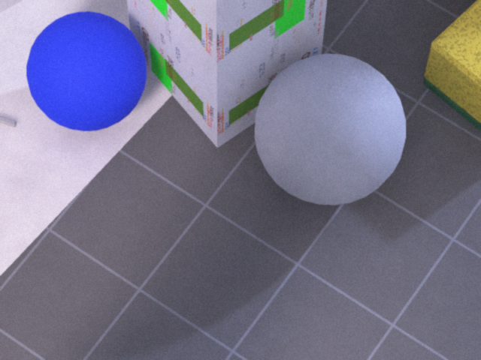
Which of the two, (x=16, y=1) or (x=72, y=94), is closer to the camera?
(x=72, y=94)

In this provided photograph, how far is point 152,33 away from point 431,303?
0.182 m

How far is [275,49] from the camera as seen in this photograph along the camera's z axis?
0.749m

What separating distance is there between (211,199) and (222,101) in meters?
0.053

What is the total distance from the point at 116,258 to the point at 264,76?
10.9 cm

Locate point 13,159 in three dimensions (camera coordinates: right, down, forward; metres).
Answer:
(-0.109, -0.010, 0.790)

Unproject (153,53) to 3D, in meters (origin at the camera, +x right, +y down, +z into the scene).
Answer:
(-0.042, -0.061, 0.791)

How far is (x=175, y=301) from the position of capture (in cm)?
75.9

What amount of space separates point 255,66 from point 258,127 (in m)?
0.028

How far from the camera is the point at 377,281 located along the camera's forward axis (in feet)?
2.509

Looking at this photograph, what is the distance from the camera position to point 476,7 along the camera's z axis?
0.785m

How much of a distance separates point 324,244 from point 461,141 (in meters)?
0.087

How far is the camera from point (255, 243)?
2.535ft

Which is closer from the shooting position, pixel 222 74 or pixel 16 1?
pixel 222 74

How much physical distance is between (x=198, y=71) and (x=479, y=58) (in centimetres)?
13.3

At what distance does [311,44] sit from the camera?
77.2cm

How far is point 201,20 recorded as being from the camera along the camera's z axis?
0.704 metres

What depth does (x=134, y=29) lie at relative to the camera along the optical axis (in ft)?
2.607

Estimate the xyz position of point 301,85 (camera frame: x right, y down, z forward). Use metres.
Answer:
(0.027, -0.042, 0.734)

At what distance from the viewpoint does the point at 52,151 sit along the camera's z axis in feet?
2.600
